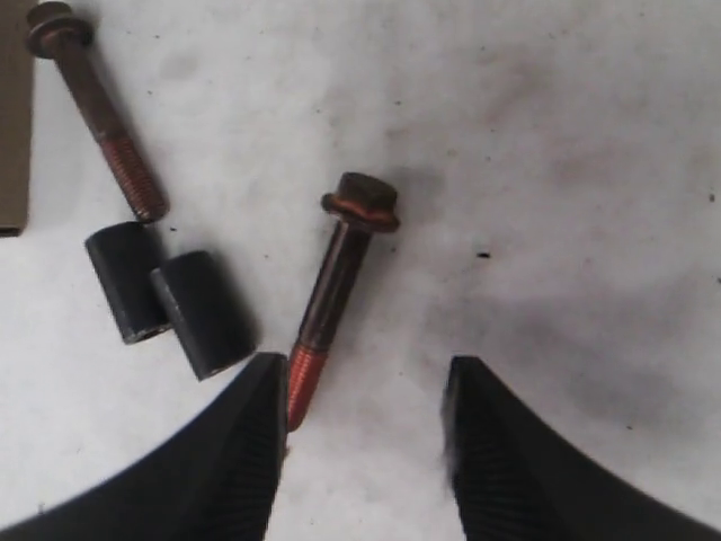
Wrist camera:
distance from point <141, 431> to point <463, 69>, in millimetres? approx. 155 mm
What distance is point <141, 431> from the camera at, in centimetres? approx. 19.0 cm
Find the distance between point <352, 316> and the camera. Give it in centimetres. approx. 15.3 cm
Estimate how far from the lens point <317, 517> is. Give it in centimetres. approx. 16.3 cm
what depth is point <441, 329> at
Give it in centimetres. approx. 14.2 cm
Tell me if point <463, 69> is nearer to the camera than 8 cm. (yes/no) no
